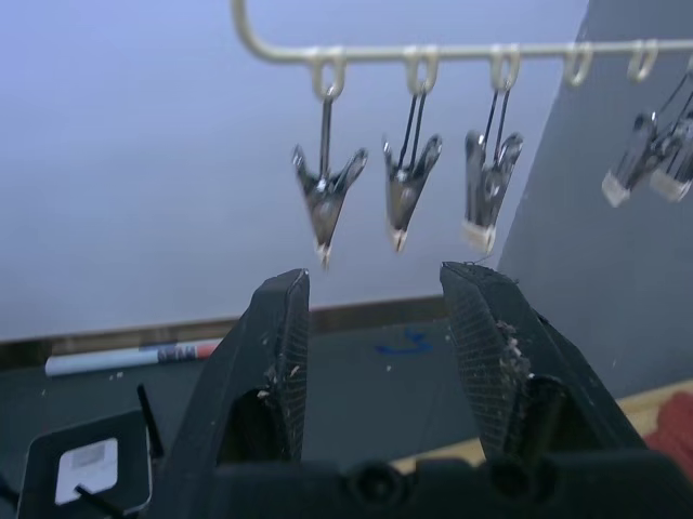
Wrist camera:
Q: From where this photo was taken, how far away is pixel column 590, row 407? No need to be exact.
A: 6 centimeters
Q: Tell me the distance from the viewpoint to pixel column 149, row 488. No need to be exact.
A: 79 centimeters
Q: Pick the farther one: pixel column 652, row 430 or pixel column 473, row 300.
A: pixel column 652, row 430
